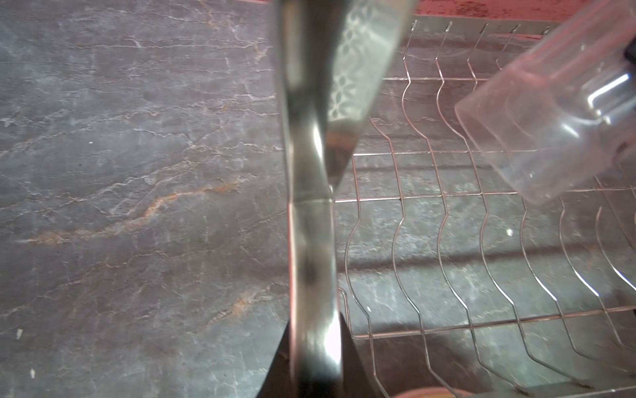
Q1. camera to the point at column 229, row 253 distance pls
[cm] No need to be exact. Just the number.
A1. 20

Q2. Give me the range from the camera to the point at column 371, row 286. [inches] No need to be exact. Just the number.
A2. 8

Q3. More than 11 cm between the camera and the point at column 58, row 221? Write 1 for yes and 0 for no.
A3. 1

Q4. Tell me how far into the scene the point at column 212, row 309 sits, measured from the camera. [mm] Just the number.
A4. 182

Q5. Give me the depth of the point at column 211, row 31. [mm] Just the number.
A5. 276

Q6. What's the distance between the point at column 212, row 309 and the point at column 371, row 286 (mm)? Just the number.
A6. 136

